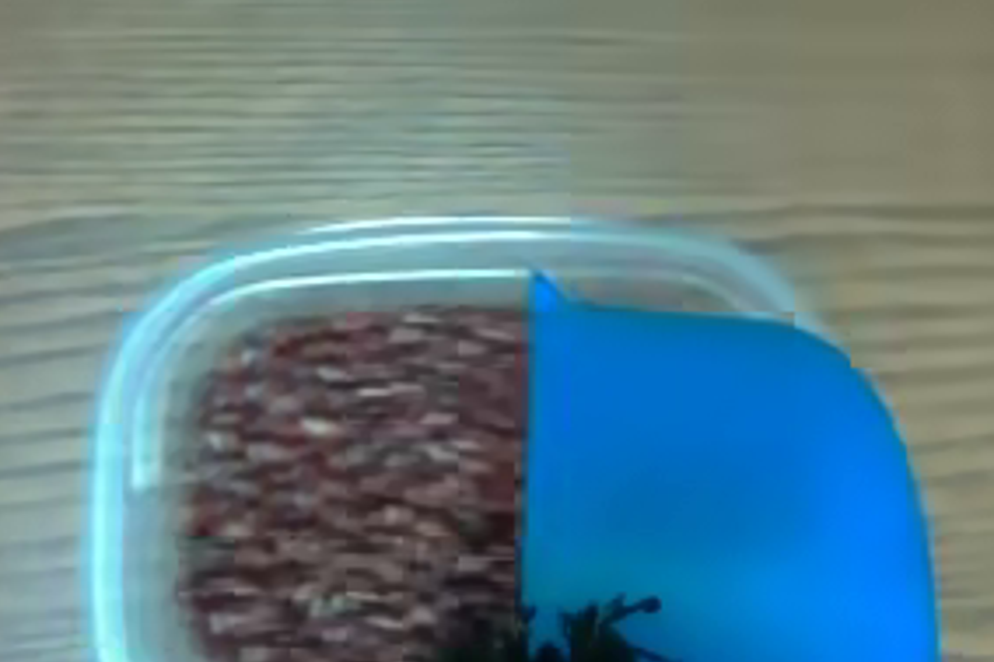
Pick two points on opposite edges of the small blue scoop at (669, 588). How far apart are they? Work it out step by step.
Real span ≈ 3.9 cm
Opposite edges: (521, 582), (931, 599)
Apparent span = √((931 - 521)² + (599 - 582)²) = 410 px
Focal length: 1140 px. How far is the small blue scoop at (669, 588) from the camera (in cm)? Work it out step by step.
Distance = focal length × real span / apparent span = 1140 × 3.9 / 410 = 10.8 cm
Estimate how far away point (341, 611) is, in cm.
24.7
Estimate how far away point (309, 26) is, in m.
0.330
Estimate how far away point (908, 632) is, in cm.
10.5
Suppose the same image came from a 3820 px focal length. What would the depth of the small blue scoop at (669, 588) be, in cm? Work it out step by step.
Distance = focal length × real span / apparent span = 3820 × 3.9 / 410 = 36.3 cm
